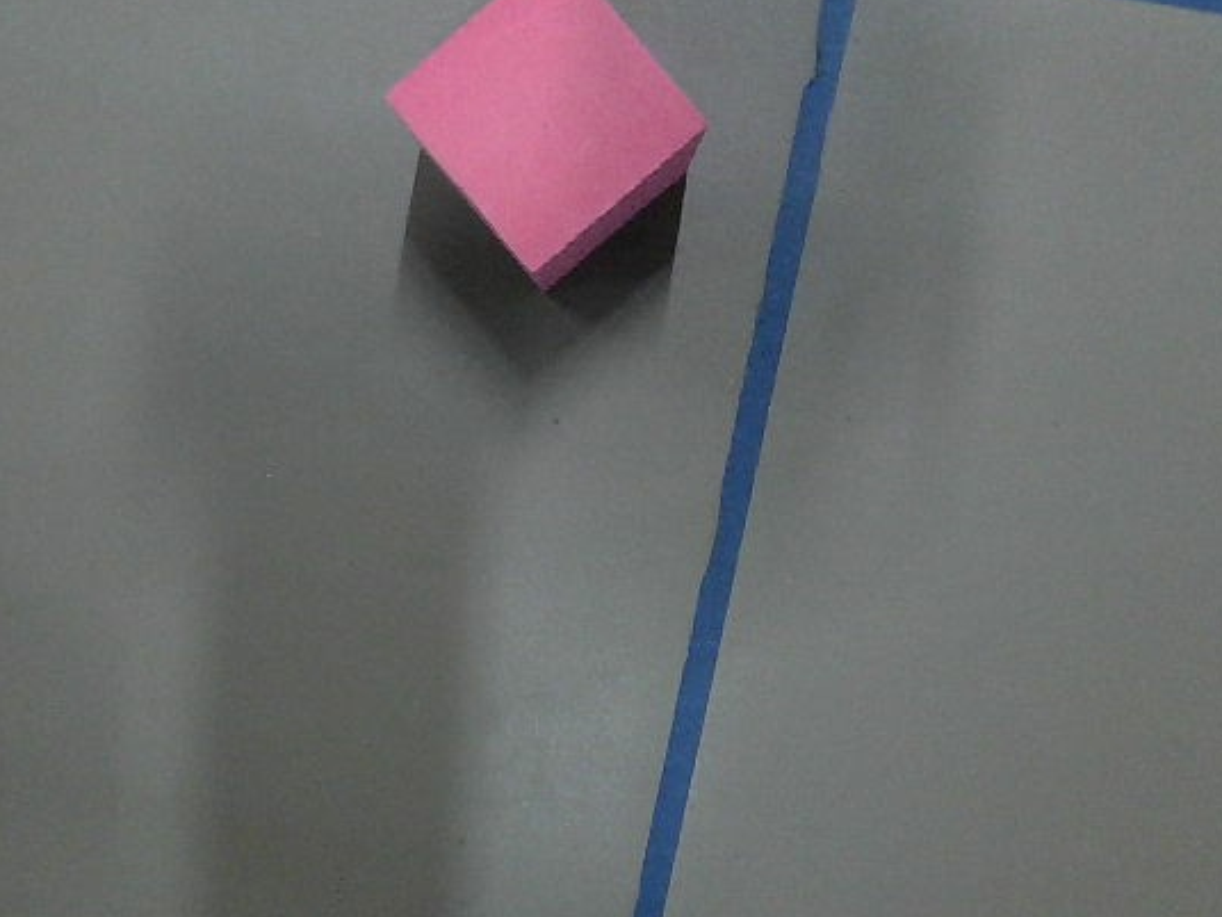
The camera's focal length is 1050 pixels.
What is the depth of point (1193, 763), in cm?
34.0
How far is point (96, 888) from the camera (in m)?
0.368
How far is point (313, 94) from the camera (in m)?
0.337
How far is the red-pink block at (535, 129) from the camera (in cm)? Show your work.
Real size ≈ 6.0 cm
Endpoints: (461, 192), (642, 41)
Apparent size = √((642 − 461)² + (192 − 41)²) = 236 px
Distance from the camera = focal length × real size / apparent size = 1050 × 6.0 / 236 = 26.7 cm
